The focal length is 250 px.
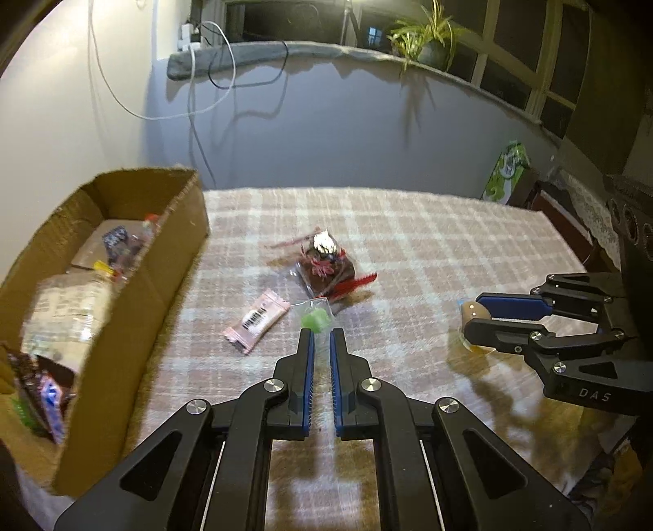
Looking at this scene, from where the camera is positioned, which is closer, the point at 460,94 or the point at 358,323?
the point at 358,323

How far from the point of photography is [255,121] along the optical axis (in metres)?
0.555

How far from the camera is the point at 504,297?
14.3cm

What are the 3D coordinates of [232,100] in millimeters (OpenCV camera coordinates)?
(-225, -432, 497)

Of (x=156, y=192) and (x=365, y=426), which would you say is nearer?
(x=365, y=426)

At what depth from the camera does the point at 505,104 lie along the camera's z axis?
551 mm

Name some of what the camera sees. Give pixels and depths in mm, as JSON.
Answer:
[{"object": "cardboard box", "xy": [123, 311], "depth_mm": 103}]

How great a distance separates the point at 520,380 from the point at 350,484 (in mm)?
162

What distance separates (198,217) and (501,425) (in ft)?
0.972

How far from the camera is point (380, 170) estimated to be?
28.84 inches

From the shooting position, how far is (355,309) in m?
0.186

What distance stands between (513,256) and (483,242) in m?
0.051

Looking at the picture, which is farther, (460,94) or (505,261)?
(460,94)

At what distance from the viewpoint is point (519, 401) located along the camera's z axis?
136 millimetres

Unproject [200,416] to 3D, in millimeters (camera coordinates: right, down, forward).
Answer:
(-37, 44, 61)

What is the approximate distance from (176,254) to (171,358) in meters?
0.075

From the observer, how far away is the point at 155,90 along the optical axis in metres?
0.401

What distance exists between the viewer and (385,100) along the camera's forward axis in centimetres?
55.9
